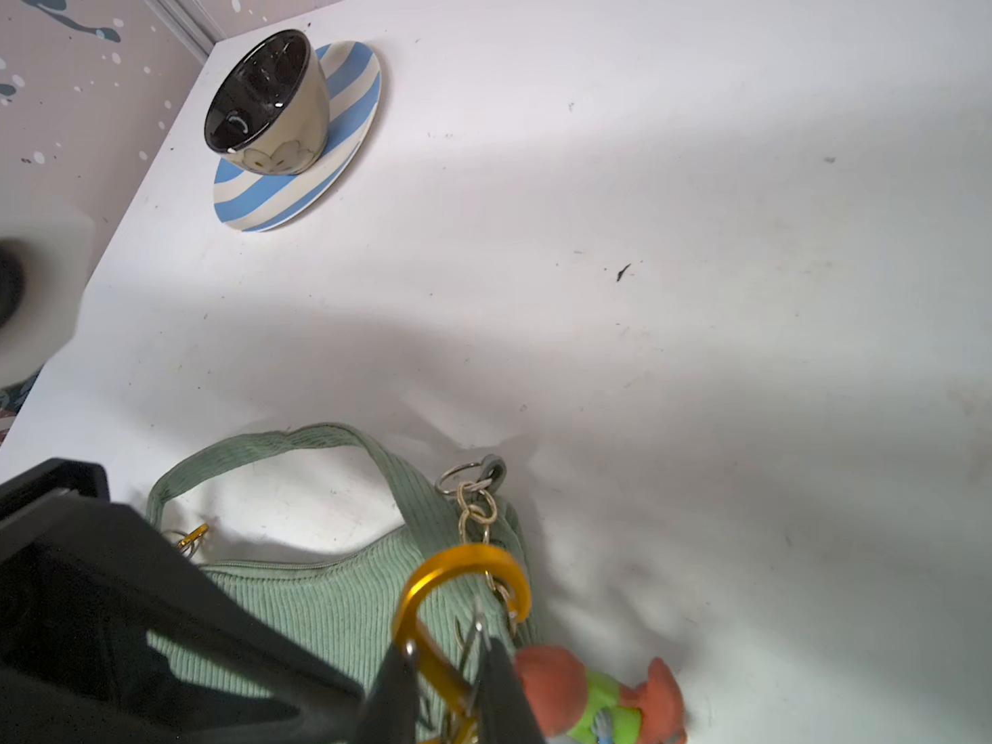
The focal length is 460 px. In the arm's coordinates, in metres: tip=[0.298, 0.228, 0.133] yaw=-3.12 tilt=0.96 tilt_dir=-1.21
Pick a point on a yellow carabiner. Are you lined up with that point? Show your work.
Yellow carabiner: at (435, 661)
Going straight down, the gripper lands at: (447, 661)
Offset right in the picture: about 0.000 m
Offset up in the picture: about 0.001 m
Picture right, in the arm's axes = (cos(yaw), sin(yaw)) = (cos(-3.12), sin(-3.12)) = (-1.000, -0.022)
Picture up, in the arm's axes = (-sin(yaw), cos(yaw)) = (0.022, -1.000)
Move = offset right * picture right + offset up * picture up = 0.000 * (-1.000, -0.022) + 0.001 * (0.022, -1.000) = (0.000, -0.001) m
Goal = tip + move = (0.298, 0.228) + (0.000, -0.001) = (0.298, 0.227) m
Length of the move = sqrt(0.000^2 + (-0.001)^2) = 0.001 m
Lined up (within 0.02 m)? 0.001 < 0.02, so yes
